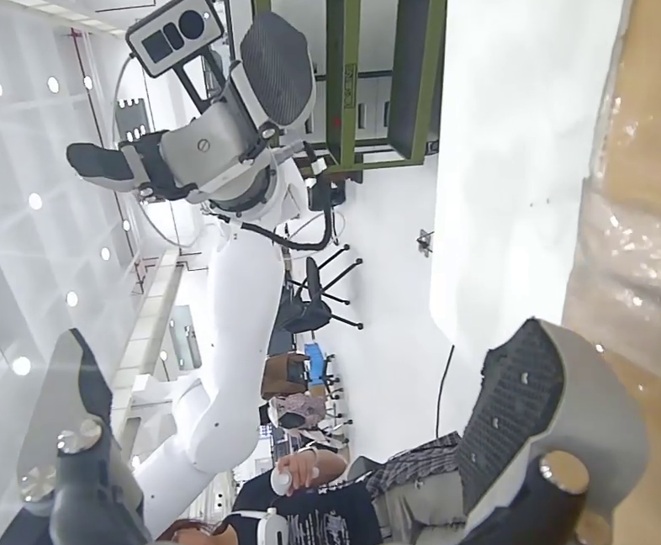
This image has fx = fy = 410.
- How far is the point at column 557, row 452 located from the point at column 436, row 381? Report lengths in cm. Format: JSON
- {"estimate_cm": 225}
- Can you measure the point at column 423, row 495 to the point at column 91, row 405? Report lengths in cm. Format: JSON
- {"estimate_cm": 103}
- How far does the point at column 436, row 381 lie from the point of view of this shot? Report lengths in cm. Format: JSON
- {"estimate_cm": 218}
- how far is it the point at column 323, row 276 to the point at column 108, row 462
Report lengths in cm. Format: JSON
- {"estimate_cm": 380}
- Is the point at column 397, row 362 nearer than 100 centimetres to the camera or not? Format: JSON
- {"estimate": false}
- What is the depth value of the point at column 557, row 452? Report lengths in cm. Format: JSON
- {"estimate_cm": 7}
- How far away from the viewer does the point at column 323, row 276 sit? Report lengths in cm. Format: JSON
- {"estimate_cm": 387}
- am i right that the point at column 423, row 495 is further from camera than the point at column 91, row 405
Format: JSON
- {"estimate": true}
